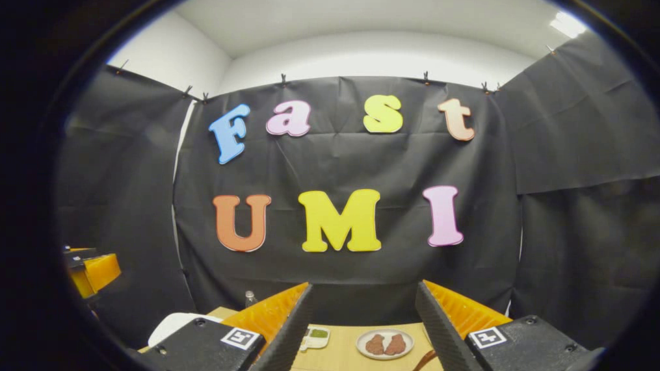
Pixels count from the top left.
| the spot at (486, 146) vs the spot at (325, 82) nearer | spot at (486, 146) |
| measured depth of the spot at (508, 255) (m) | 0.70 |
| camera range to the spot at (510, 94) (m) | 0.81 |
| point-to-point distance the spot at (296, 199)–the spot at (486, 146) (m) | 1.04 |
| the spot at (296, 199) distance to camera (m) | 0.96 |
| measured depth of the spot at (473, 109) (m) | 0.97 |
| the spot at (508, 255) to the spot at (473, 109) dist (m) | 0.98 |
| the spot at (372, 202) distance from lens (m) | 0.92 |
